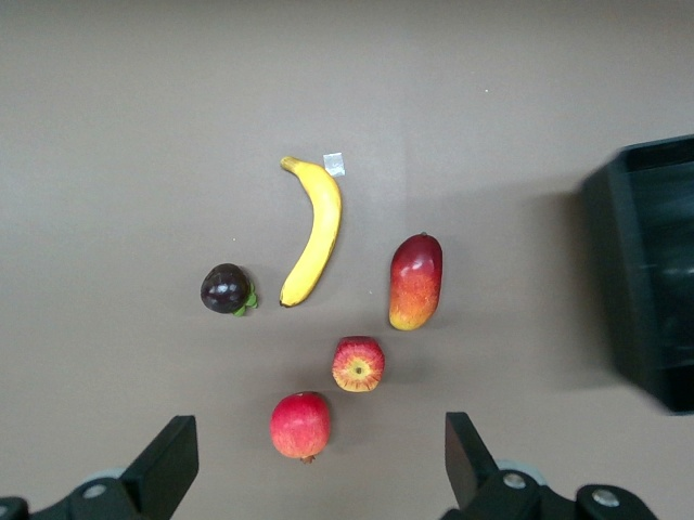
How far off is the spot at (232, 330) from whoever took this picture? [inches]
22.2 in or so.
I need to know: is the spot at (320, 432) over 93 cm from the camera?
no
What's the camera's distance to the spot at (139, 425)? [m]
Estimated at 0.579 m.
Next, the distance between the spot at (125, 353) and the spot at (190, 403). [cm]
My estimate is 11.2 cm.
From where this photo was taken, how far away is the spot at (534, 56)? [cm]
52.4 cm or so.
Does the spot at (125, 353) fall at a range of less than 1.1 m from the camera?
yes
